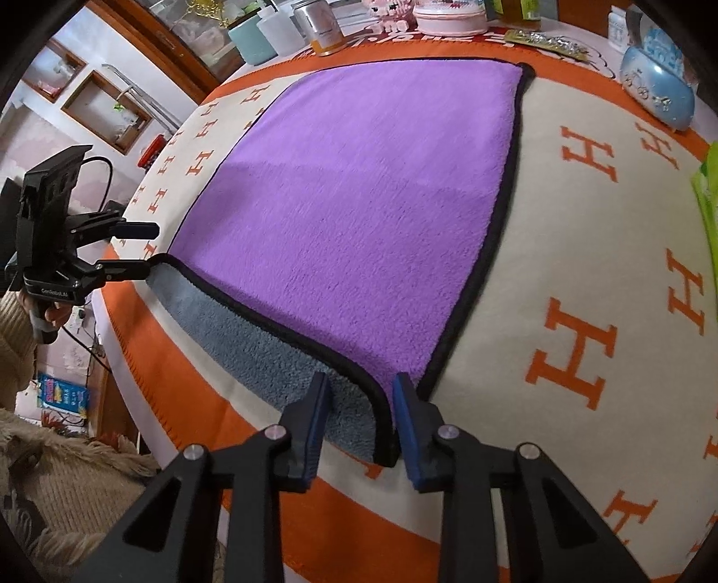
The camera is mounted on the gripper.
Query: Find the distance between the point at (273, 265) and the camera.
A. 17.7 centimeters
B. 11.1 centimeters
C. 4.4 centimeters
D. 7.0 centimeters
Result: A.
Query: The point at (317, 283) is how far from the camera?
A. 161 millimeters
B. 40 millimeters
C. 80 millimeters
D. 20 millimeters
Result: A.
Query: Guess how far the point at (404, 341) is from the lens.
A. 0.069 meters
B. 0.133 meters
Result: B.
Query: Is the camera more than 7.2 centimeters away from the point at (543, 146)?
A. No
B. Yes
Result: B.
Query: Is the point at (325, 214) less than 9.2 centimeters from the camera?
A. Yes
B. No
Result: B.
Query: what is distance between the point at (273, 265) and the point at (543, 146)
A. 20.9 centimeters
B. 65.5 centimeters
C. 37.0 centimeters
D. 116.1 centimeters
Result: A.
